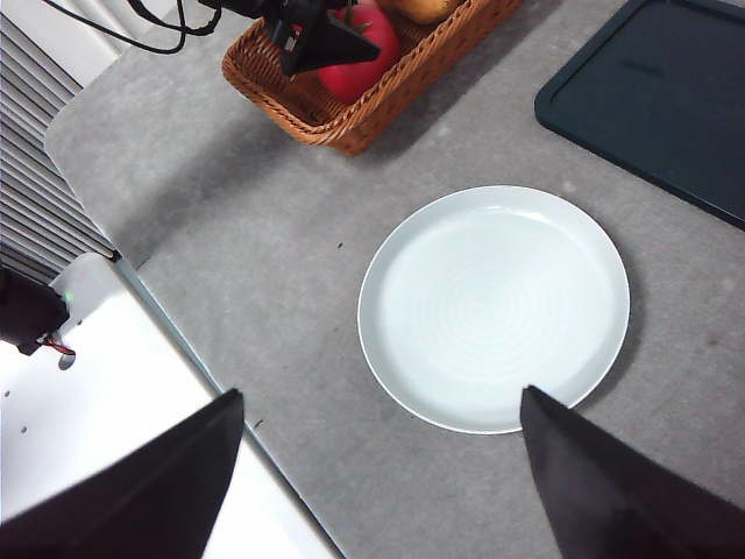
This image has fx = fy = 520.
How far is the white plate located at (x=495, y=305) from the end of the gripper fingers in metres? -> 0.266m
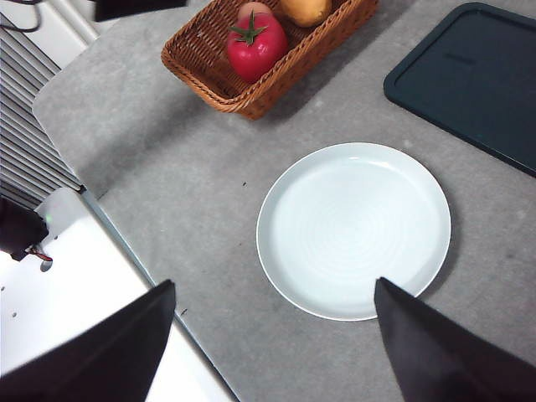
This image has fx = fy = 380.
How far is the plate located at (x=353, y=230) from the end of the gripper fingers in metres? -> 0.266m
